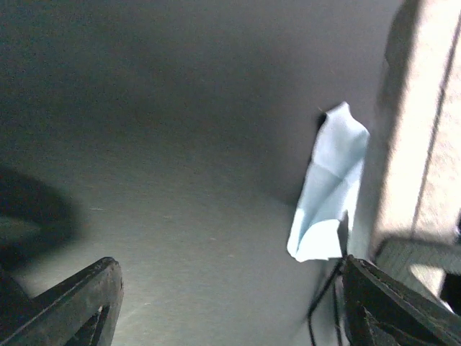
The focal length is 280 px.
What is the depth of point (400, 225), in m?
0.125
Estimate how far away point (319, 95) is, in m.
0.209
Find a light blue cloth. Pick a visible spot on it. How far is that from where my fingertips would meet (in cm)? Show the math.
Where the fingertips would meet: pixel (232, 273), depth ≈ 9.6 cm
Light blue cloth: pixel (333, 176), depth ≈ 24.2 cm
Ahead = object depth - fingertip depth = 24.2 - 9.6 = 14.6 cm
Right of the fingertips ≈ 8.7 cm
Down from the fingertips ≈ -3.2 cm
Distance = √(ahead² + right² + down²) = √(14.6² + 8.7² + (-3.2)²) = 17.3 cm
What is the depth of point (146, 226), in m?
0.125
